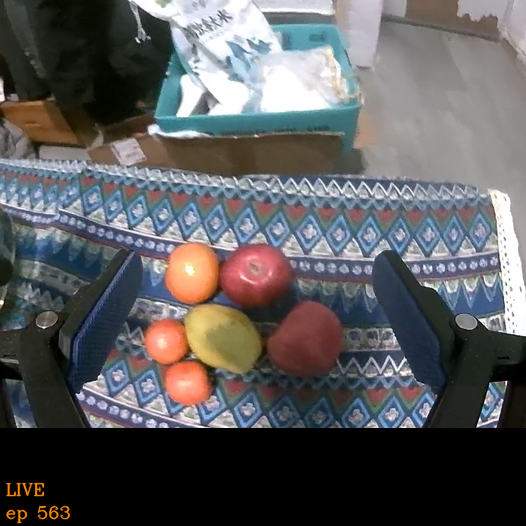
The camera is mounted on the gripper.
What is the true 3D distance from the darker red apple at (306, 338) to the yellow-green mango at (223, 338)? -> 7.2cm
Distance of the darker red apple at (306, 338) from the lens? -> 26.3cm
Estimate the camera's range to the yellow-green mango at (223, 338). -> 27.2cm
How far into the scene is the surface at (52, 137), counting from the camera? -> 91.1cm
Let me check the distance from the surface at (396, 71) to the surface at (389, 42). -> 22.7cm
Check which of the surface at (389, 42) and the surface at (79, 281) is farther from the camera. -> the surface at (389, 42)
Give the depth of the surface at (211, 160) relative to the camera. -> 59.6cm
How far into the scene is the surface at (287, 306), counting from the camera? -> 33.8cm
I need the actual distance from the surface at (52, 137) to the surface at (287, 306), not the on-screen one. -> 100.0cm
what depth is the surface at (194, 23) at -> 46.7cm
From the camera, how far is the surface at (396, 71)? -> 107.9cm
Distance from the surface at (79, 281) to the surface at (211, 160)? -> 33.9cm
